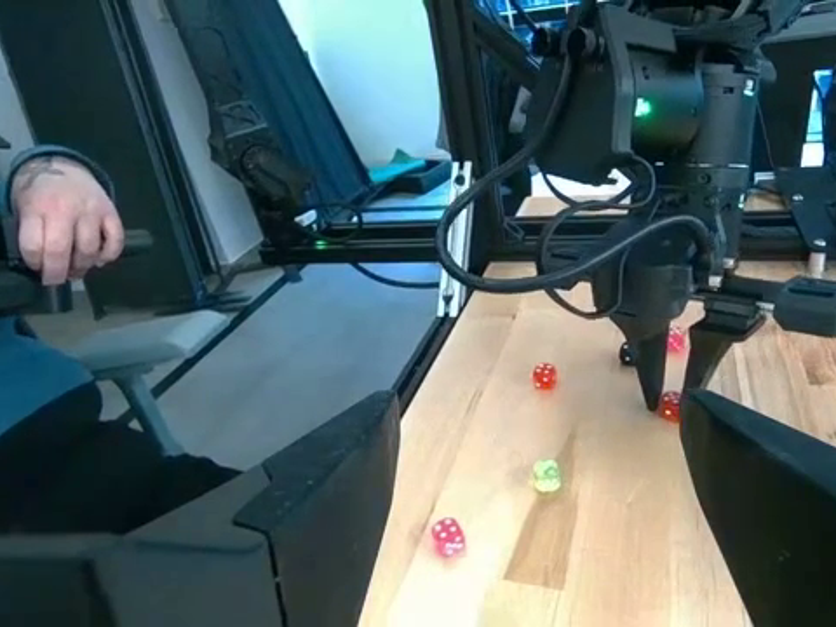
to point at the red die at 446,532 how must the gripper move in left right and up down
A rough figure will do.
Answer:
left: 37mm and down: 157mm
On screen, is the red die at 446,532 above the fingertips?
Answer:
no
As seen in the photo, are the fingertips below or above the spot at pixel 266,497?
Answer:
above
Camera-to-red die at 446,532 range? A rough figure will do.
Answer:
roughly 296mm
